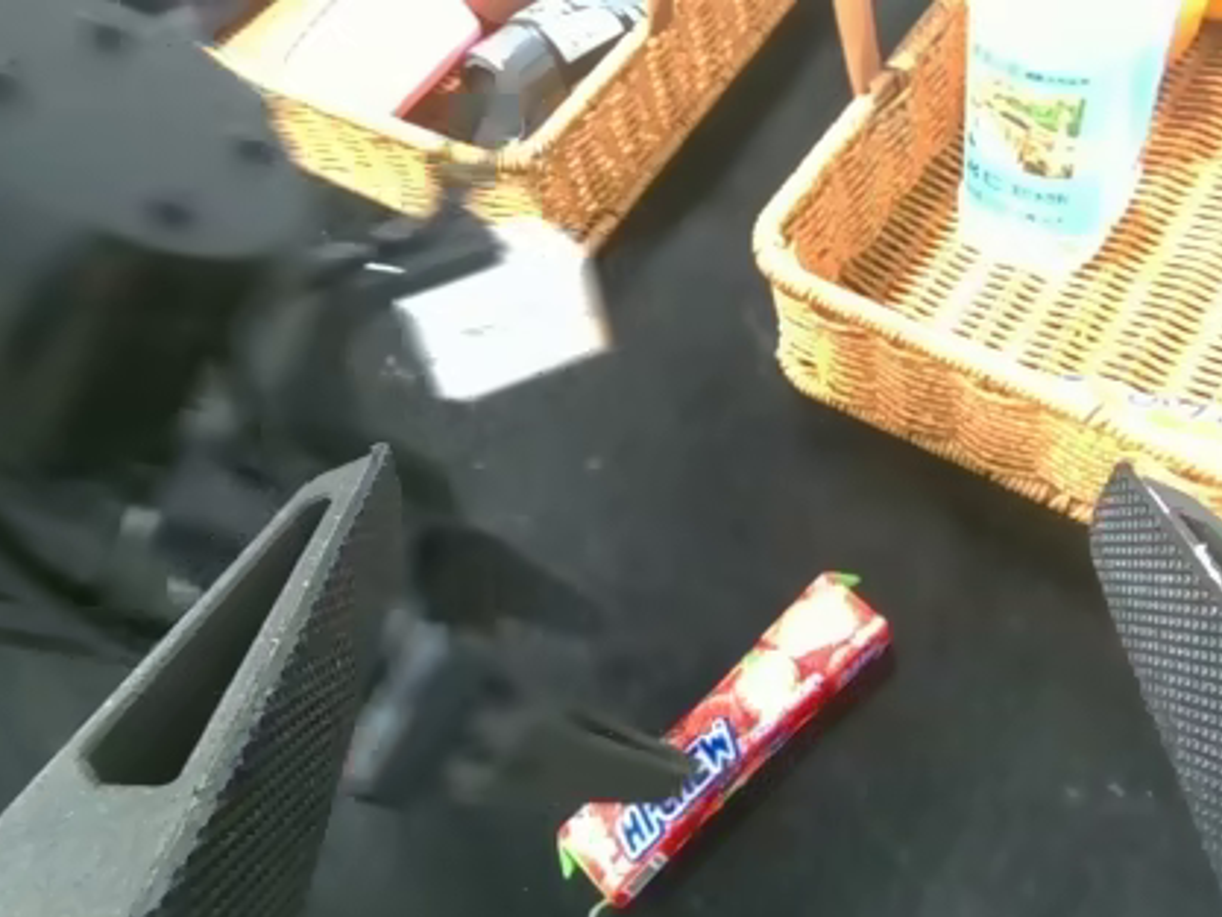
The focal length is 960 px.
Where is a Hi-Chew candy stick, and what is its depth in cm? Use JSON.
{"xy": [619, 836], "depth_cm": 30.3}
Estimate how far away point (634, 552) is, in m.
0.37
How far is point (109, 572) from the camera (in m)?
0.20
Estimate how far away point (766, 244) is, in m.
0.33
